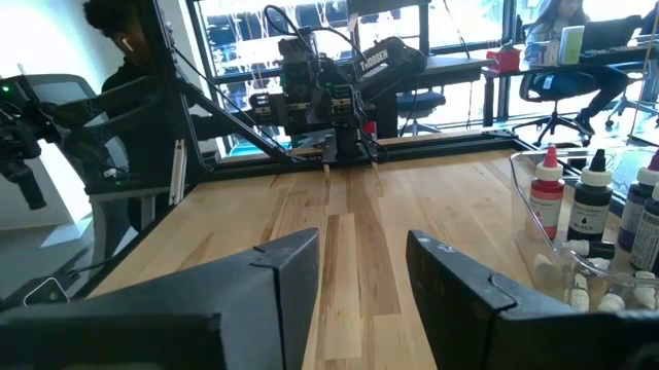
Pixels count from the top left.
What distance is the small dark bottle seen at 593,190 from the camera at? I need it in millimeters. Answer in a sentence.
Along the camera's viewing axis, the small dark bottle seen at 593,190 is 363 mm out.

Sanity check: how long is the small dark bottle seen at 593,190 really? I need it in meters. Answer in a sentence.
The physical length of the small dark bottle seen at 593,190 comes to roughly 0.106 m.

